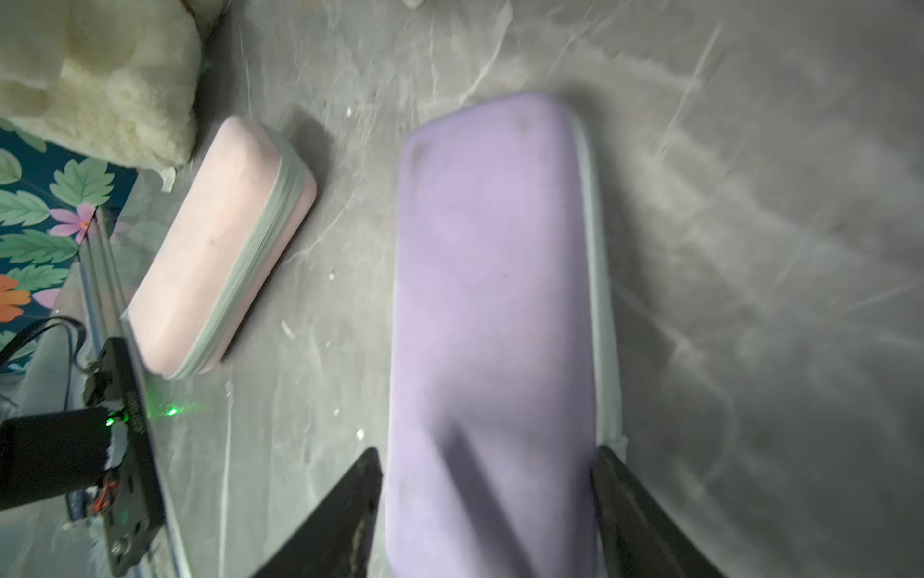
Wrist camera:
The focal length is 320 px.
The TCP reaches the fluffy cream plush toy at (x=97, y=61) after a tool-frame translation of 30.9 cm to the left, 11.9 cm up and 24.1 cm forward.
